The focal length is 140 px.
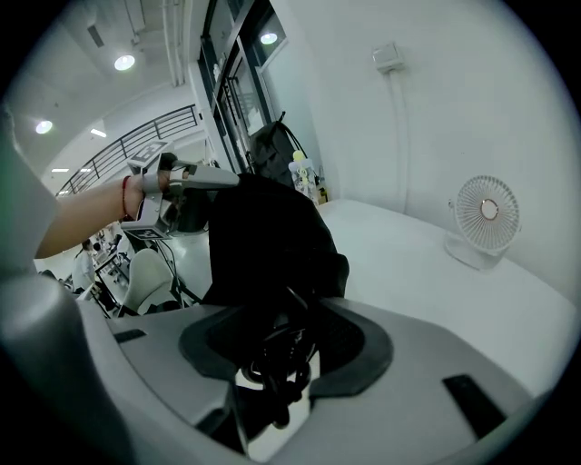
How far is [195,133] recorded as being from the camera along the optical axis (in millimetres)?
3220

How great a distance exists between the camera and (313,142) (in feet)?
3.337

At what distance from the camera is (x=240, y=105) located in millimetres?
1632

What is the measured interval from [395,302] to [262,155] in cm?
68.8

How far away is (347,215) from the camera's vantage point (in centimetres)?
47.1

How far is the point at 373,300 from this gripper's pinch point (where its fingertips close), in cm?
19.9

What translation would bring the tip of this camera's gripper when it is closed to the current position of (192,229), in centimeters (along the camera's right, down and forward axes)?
(-14.3, -5.0, 8.6)

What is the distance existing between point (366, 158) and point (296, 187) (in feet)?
0.971

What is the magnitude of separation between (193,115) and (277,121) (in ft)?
15.574

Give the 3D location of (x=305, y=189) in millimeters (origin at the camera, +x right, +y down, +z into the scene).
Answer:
(61, -130, 453)

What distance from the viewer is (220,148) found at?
3.067m

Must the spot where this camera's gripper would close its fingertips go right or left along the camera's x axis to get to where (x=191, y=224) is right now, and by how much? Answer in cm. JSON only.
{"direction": "left", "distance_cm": 14.5}

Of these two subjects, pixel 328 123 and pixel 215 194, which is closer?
pixel 215 194

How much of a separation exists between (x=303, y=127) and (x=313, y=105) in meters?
0.634

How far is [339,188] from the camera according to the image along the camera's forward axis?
2.006 feet

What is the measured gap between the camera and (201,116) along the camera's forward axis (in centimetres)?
275.4

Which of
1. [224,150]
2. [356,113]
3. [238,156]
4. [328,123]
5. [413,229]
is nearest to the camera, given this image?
[413,229]

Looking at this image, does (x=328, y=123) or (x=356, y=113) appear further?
(x=328, y=123)

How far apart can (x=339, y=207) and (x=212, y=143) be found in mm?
3845

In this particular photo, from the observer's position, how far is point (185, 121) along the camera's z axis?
295.6cm

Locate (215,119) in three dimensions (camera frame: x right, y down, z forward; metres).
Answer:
(-1.860, -2.807, 2.756)

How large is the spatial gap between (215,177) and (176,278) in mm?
768

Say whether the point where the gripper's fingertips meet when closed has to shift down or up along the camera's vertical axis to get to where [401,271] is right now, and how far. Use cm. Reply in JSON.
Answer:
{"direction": "down", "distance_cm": 3.6}

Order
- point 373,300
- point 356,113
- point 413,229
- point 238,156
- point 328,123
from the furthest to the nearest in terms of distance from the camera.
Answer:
point 238,156
point 328,123
point 356,113
point 413,229
point 373,300

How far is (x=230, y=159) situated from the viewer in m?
3.221

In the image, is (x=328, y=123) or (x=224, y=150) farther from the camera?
(x=224, y=150)

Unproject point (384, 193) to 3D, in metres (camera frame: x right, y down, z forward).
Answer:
(0.370, -0.129, 0.452)
